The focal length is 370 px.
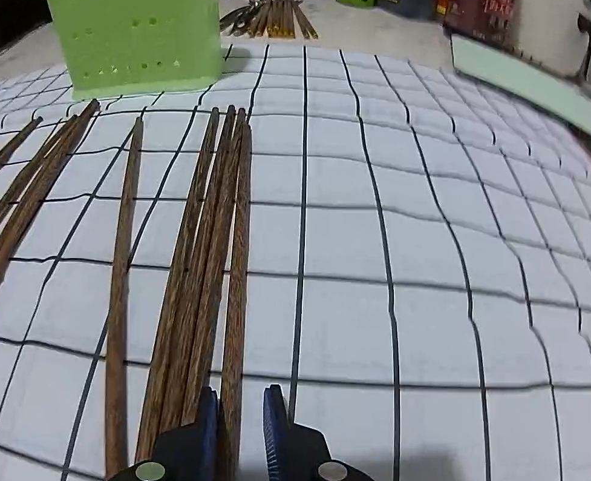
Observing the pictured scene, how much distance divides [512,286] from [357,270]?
0.279 feet

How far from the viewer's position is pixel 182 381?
123 mm

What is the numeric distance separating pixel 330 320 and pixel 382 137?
0.15 metres

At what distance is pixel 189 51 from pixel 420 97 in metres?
0.20

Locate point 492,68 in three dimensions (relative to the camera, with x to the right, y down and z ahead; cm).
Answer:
(26.6, -23.7, 41.0)

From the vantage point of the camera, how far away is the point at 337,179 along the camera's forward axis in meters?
0.21

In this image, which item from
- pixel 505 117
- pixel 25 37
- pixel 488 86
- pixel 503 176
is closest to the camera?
pixel 503 176

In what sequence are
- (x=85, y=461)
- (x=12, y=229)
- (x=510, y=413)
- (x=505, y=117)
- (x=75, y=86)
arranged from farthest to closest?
(x=505, y=117) > (x=75, y=86) > (x=12, y=229) > (x=510, y=413) > (x=85, y=461)

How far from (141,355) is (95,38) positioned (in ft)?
0.88

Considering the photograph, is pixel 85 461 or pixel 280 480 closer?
pixel 280 480

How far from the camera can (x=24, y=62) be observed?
16.71 inches

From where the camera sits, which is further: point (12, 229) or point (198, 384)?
point (12, 229)

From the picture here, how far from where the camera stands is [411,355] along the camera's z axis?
0.14m

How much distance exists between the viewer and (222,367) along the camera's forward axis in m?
0.13

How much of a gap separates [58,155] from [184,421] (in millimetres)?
198

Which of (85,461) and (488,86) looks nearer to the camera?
(85,461)

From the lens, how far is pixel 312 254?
16.9 centimetres

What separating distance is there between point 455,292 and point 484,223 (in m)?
0.06

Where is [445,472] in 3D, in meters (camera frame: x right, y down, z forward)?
(0.058, 0.079, 0.108)

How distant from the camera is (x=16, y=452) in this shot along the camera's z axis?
0.09 m

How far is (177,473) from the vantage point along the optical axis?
66 millimetres

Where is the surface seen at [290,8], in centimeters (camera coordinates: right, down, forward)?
(0.6, -36.9, 50.9)

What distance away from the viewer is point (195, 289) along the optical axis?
0.15 metres
